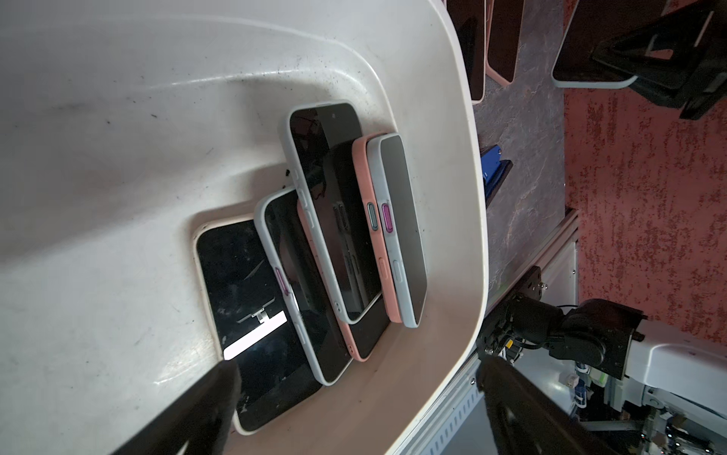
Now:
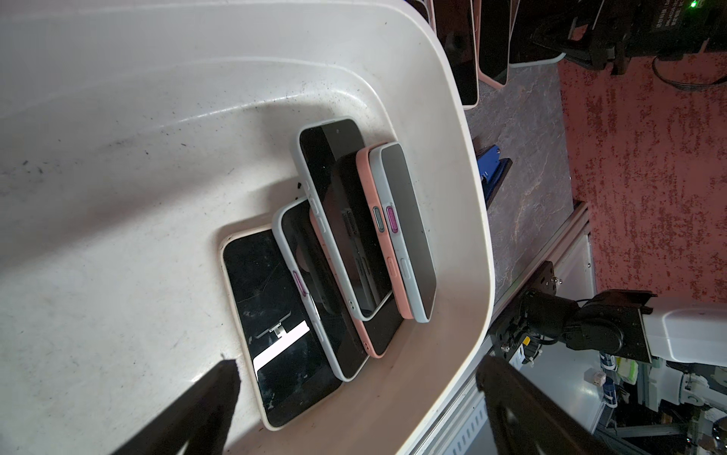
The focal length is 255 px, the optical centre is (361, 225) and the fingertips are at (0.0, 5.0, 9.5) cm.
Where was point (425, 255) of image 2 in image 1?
[418, 256]
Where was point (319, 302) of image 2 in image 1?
[302, 300]
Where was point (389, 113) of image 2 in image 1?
[390, 101]
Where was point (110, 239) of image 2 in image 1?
[60, 220]
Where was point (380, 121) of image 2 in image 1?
[380, 109]
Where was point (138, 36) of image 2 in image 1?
out of view
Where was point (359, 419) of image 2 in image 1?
[338, 425]
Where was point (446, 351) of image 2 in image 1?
[433, 357]
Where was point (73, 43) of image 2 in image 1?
out of view
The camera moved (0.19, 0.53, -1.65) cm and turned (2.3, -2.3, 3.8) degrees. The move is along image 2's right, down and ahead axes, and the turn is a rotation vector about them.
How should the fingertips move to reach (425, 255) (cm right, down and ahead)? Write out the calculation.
Match in image 1: (418, 256)
Lens distortion: small
Corrected for the turn = (418, 256) rotated by (-2.3, 2.3, -3.8) degrees = (431, 263)
Parallax in y = 263 - 255 = 8 px, too small to triangulate
Depth by eye ~ 26.6 cm
Right of the camera ~ 6.7 cm
Down from the camera ~ 2.9 cm
From the fingertips = (right, down, depth) - fingertips = (6.7, 2.9, 26.6) - (0.0, 5.0, 9.5) = (6.7, -2.1, 17.1) cm
If I closed now, would that point be between the fingertips? no
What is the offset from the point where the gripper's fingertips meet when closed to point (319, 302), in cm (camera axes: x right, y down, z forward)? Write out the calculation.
Match in image 1: (302, 300)
Lens distortion: small, but non-square pixels can throw off triangulation
Depth by eye ~ 20.0 cm
Right of the camera ~ -3.3 cm
Down from the camera ~ 5.6 cm
From the fingertips = (right, down, depth) - fingertips = (-3.3, 5.6, 20.0) - (0.0, 5.0, 9.5) = (-3.3, 0.6, 10.5) cm
If I closed now, would that point be between the fingertips? no
